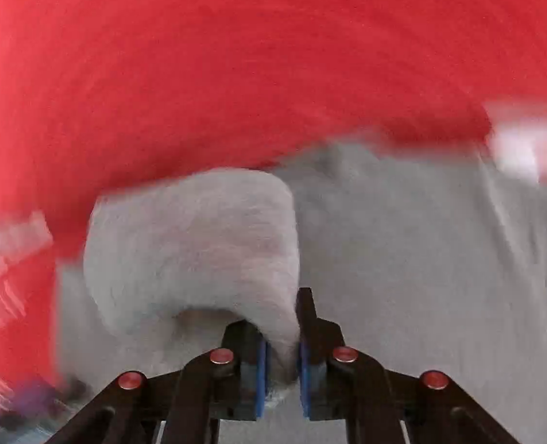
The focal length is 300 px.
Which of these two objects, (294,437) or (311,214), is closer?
(294,437)

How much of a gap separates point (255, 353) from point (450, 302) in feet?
0.525

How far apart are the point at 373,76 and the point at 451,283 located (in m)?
0.152

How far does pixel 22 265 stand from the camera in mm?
383

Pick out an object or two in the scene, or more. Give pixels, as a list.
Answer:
- sweater (201, 251)

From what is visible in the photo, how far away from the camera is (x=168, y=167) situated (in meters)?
0.256

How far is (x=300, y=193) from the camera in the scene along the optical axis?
24.7 centimetres

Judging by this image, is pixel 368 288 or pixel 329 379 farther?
pixel 368 288

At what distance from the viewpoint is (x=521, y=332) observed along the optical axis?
0.143m

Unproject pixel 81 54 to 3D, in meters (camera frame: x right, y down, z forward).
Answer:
(-0.134, -0.116, 0.152)

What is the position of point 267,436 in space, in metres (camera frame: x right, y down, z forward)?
(-0.004, 0.141, 0.160)

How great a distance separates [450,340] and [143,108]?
0.271 metres

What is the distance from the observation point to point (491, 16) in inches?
4.75

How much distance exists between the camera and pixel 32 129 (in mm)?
196

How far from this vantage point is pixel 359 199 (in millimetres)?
232

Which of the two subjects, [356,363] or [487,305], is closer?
[356,363]

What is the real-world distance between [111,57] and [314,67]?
138 mm

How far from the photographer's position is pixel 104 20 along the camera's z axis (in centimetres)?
13.6
